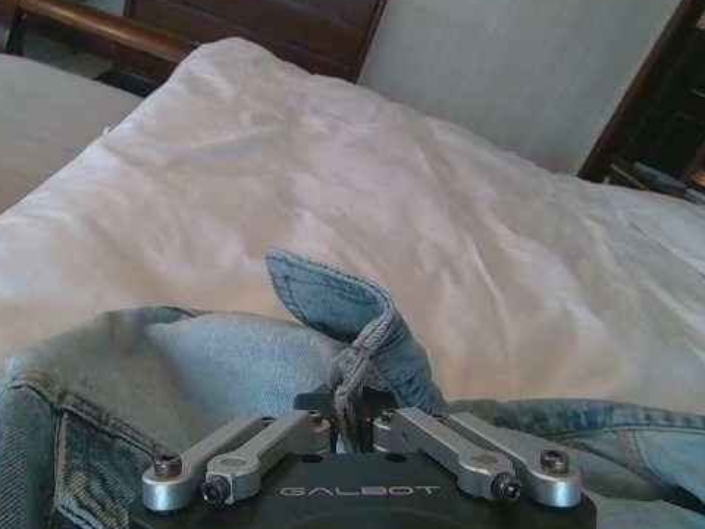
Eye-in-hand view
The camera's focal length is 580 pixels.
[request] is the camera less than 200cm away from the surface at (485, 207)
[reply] yes
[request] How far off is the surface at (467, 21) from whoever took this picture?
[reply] Approximately 324.3cm.
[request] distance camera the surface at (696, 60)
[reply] It's about 325.5cm away.
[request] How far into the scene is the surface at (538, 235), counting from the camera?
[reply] Roughly 91.3cm from the viewpoint.
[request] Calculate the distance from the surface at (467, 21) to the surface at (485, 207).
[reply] Just about 265.4cm.
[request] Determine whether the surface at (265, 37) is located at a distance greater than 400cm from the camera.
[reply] no
